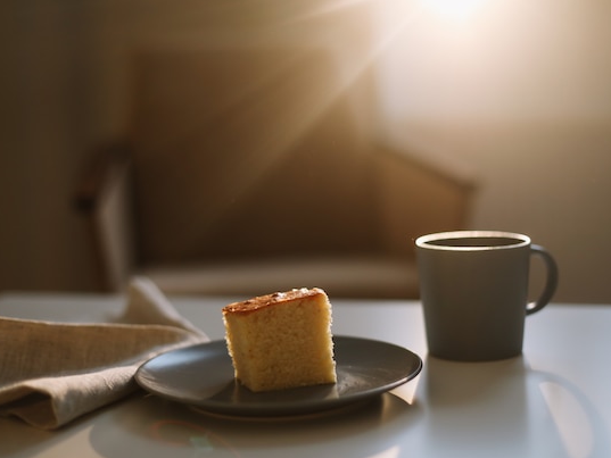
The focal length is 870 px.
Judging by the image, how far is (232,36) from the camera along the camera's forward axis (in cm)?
249

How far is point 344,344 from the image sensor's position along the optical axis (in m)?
0.71

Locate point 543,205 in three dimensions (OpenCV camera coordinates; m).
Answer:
(0.62, -0.06, 2.24)

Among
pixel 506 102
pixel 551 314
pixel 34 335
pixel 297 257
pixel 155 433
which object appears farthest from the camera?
pixel 506 102

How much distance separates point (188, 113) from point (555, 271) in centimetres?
153

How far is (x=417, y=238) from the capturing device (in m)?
0.79

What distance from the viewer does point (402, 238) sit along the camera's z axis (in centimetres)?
213

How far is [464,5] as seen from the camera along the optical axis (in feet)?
7.60

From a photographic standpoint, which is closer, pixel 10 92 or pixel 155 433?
pixel 155 433

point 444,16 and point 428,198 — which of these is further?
point 444,16

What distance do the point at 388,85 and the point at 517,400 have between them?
1.86 metres

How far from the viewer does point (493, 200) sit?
230cm

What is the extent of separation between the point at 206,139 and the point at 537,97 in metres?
0.86

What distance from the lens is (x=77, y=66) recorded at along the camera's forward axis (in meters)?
2.52

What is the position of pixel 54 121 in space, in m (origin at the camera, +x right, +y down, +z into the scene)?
(-0.73, -0.31, 2.53)

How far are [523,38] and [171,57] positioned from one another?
35.9 inches

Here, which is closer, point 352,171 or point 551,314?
point 551,314

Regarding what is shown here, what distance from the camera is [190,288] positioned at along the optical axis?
1.66 m

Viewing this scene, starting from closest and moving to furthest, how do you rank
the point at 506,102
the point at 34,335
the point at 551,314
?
the point at 34,335, the point at 551,314, the point at 506,102

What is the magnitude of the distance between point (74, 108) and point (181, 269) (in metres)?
0.95

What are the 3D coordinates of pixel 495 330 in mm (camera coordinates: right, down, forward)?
(161, 86, 733)

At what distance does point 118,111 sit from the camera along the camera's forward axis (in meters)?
2.52

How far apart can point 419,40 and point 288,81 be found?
1.25 feet
